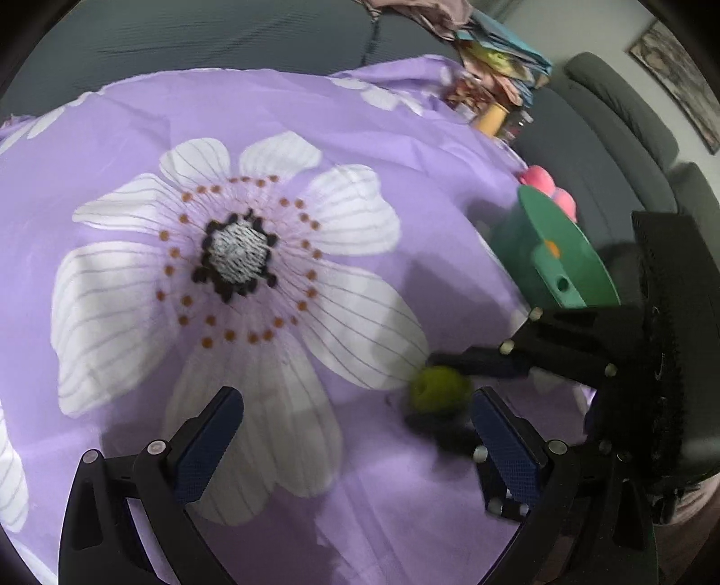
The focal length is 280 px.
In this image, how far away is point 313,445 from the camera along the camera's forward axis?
123mm

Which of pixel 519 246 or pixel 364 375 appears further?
pixel 519 246

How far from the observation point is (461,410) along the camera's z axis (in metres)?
0.145

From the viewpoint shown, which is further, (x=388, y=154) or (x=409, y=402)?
(x=388, y=154)

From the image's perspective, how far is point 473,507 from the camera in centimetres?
12.1

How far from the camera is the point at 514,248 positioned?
21.0 cm

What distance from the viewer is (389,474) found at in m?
0.127

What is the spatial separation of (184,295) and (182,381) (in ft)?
0.144

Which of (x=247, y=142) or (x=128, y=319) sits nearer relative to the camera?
(x=128, y=319)

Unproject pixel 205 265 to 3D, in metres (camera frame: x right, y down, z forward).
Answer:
(-0.081, -0.023, 0.130)

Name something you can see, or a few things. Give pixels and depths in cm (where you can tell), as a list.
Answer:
- green bowl [567,261]: 29.8 cm
- grey sofa [599,131]

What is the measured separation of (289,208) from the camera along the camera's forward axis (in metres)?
0.158

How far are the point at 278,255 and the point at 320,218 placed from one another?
0.123ft

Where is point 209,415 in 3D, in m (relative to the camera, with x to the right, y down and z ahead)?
(-0.053, 0.038, 0.082)

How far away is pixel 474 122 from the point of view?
0.508m

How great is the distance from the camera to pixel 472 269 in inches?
8.05

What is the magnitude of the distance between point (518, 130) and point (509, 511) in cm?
87.4
